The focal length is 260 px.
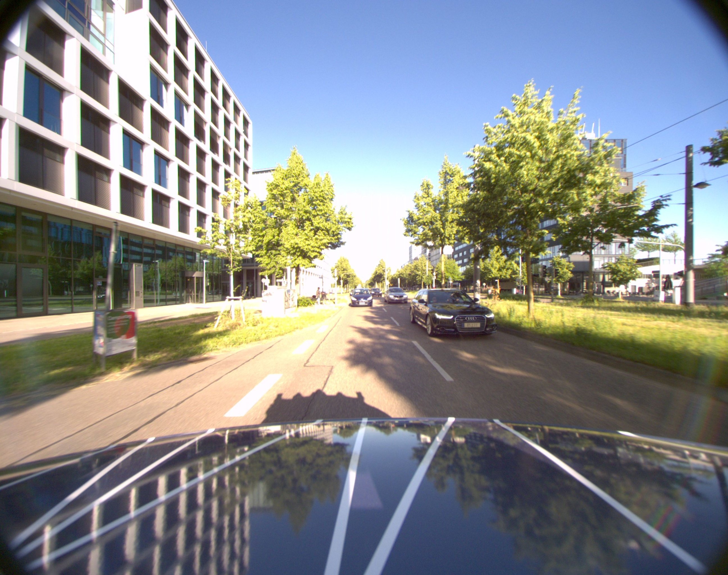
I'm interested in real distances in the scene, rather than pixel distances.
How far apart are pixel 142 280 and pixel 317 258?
16.5 metres

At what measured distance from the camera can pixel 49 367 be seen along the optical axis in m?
5.76

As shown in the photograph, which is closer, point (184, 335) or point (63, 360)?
point (63, 360)

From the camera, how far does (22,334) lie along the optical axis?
1050 cm

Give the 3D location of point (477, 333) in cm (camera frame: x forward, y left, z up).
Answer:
(859, -377, -146)

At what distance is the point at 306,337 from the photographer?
9030 mm

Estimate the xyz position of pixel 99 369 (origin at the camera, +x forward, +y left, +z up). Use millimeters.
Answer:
(4868, 5070, -1512)

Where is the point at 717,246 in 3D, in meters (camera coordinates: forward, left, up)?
(19.84, -27.29, 3.36)

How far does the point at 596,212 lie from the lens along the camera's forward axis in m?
19.4

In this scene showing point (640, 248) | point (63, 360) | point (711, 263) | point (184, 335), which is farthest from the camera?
point (640, 248)

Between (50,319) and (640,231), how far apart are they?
116ft

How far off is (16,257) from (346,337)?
20.1 meters

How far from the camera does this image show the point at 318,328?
10.8 metres

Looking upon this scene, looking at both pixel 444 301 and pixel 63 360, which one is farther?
pixel 444 301

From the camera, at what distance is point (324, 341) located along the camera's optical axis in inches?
319

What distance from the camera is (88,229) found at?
1973 centimetres

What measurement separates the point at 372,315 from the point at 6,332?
1595 centimetres

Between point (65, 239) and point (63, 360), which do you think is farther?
point (65, 239)

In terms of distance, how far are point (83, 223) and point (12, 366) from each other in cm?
1744

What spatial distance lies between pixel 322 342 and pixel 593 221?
2229 cm

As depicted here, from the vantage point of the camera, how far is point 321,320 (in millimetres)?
12093

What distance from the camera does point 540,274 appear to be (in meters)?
23.0

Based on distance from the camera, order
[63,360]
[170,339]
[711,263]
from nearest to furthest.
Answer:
[63,360]
[170,339]
[711,263]
